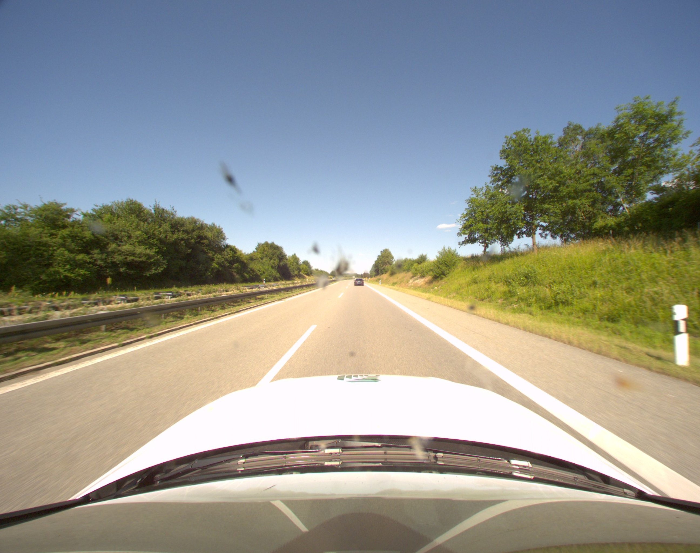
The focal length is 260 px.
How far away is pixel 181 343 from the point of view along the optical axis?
20.9 ft

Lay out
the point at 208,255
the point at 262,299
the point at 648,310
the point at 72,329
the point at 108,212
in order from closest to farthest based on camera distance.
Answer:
1. the point at 72,329
2. the point at 648,310
3. the point at 262,299
4. the point at 108,212
5. the point at 208,255

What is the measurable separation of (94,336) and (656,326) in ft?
49.1

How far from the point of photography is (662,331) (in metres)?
7.24

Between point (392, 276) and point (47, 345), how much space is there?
243 feet

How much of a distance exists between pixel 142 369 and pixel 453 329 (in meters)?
7.03

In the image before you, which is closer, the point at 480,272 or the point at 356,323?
the point at 356,323

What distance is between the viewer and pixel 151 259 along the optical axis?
2723cm

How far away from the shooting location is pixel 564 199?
2014 cm

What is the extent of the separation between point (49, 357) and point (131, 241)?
90.9 ft

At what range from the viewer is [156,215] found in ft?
104

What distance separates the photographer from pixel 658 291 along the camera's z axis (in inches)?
311

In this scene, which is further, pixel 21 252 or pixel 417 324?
pixel 21 252

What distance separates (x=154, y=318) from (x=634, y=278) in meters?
17.2

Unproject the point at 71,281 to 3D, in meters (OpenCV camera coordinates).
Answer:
(-22.09, 0.48, 20.45)

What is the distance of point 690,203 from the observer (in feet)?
44.3

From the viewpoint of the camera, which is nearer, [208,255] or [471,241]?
[471,241]

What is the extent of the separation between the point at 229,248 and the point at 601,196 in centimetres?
5169

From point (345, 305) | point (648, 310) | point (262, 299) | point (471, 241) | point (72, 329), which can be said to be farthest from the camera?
point (471, 241)

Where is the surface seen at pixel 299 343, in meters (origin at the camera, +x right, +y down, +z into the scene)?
(-1.29, 1.58, 6.14)

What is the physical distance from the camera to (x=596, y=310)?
968 cm

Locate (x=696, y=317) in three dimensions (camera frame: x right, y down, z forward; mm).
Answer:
(8984, 1117, 6879)

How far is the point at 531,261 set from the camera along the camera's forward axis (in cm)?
1811
